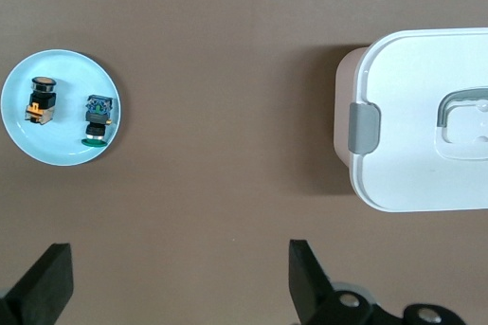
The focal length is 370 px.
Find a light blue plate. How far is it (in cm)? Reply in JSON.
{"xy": [54, 143], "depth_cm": 59.9}
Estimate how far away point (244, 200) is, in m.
0.63
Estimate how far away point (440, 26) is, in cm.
59.4
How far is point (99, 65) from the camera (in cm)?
57.9
